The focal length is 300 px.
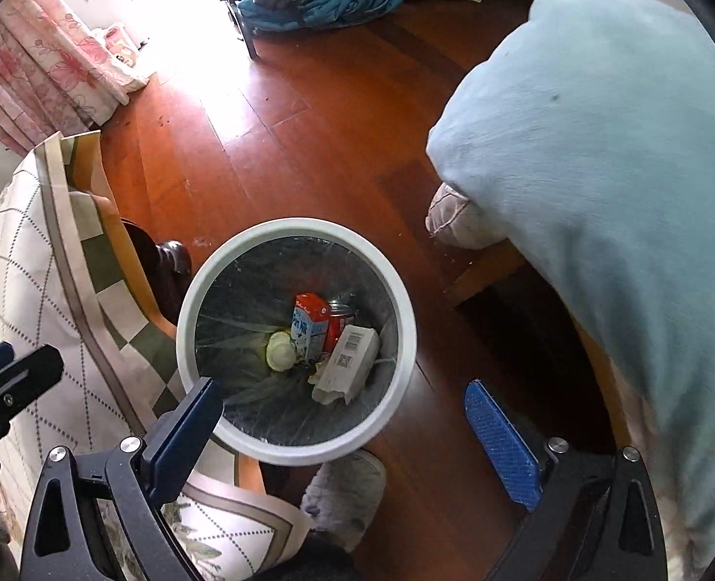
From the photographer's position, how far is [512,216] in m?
0.118

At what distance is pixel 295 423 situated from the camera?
12.84 inches

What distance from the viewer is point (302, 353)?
44.8cm

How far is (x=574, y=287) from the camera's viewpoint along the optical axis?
10.0 cm

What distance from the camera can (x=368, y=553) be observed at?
440 millimetres

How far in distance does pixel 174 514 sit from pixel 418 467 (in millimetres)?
424

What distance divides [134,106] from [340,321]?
1160mm

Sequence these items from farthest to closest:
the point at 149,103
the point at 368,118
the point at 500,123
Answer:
1. the point at 149,103
2. the point at 368,118
3. the point at 500,123

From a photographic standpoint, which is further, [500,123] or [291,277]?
[291,277]

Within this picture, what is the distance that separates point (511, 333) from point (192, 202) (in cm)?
75.5

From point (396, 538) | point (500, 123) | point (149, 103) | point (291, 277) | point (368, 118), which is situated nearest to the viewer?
point (500, 123)

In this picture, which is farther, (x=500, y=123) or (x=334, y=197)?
(x=334, y=197)

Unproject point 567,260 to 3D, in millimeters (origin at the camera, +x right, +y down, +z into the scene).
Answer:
(83, -12, 97)

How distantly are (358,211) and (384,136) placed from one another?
20.7 cm

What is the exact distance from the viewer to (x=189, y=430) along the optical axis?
0.252ft

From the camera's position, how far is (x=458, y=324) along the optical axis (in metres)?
0.531

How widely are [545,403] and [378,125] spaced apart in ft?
2.316

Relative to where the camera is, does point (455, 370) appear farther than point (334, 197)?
No

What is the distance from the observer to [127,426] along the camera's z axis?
20.9cm

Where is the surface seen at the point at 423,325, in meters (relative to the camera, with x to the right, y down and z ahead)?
(0.119, 0.062, 0.535)

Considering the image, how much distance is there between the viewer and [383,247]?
56.8 centimetres

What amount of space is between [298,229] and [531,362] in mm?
496

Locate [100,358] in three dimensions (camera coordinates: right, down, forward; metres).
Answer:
(-0.262, 0.069, 0.217)
